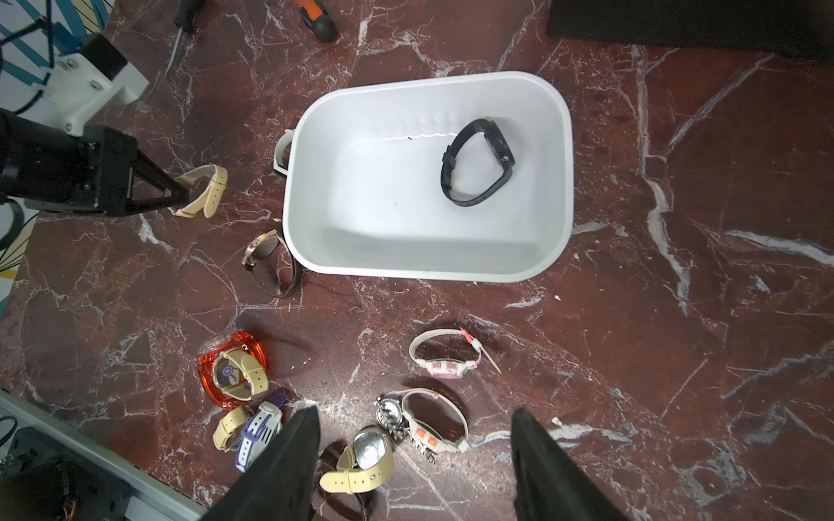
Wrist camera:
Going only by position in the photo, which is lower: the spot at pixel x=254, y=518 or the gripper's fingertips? The spot at pixel x=254, y=518
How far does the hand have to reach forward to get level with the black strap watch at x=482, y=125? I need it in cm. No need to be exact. 23 cm
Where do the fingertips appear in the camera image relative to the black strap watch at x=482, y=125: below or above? Below
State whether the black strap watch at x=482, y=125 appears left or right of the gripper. Right
